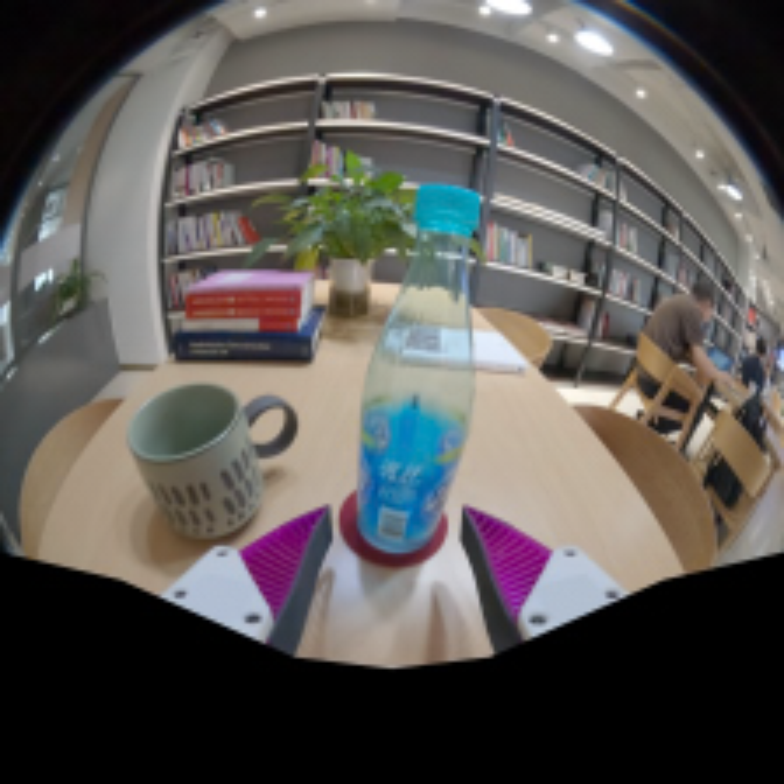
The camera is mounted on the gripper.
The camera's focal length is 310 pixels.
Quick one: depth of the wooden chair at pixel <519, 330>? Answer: 924mm
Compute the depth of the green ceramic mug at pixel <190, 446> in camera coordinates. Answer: 228mm
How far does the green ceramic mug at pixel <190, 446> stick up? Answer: 94mm
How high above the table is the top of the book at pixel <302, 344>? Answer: 47mm
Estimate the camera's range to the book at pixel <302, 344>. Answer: 440mm
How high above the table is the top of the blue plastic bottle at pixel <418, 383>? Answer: 228mm
